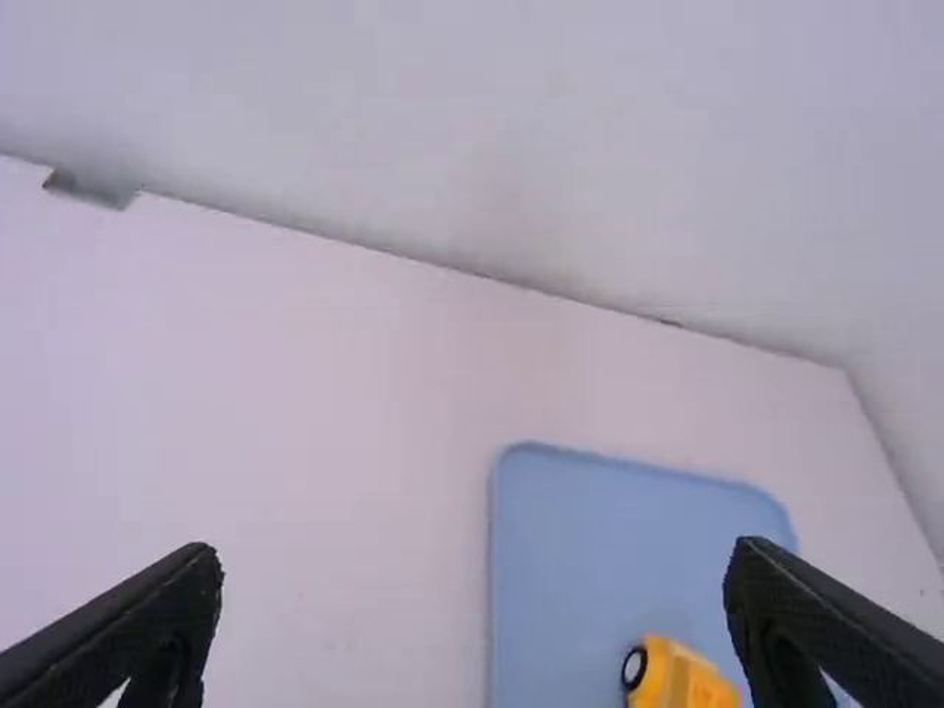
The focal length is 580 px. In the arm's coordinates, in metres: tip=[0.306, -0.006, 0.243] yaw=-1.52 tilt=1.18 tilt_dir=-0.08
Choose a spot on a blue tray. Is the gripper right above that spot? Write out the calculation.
Blue tray: pixel (618, 518)
Where the gripper would land: below the image
Offset right in the image ≈ 0.210 m
Offset up in the image ≈ 0.168 m
Image right, in the arm's axes = (cos(yaw), sin(yaw)) = (cos(-1.52), sin(-1.52)) = (0.051, -0.999)
Image up, in the arm's axes = (-sin(yaw), cos(yaw)) = (0.999, 0.051)
Move = offset right · image right + offset up · image up = 0.210 · (0.051, -0.999) + 0.168 · (0.999, 0.051) = (0.179, -0.201) m
Target = tip + move = (0.306, -0.006) + (0.179, -0.201) = (0.485, -0.207) m
Distance to move = √(0.179² + (-0.201)²) = 0.269 m
Lined up (within 0.02 m)? 0.269 ≥ 0.02, so no
